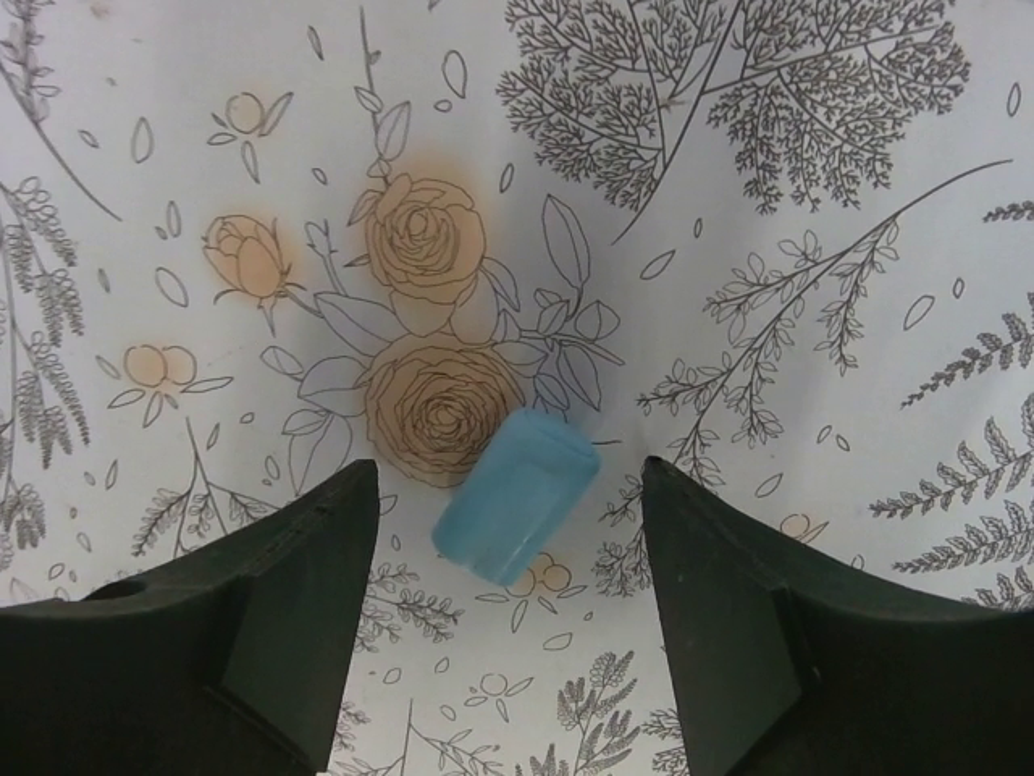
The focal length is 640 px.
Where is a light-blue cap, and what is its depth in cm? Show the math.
Pixel: (517, 490)
Edge pixels: (467, 567), (567, 424)
Apparent size = sqrt((567 - 467)**2 + (567 - 424)**2) = 174 px
True size ~ 4.0 cm
Depth = focal length * true size / apparent size = 640 * 4.0 / 174 = 14.7 cm
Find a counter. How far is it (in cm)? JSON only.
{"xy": [808, 243], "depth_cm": 13.5}
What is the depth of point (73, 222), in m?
0.138
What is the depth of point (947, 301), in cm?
13.8
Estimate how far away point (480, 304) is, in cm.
14.2
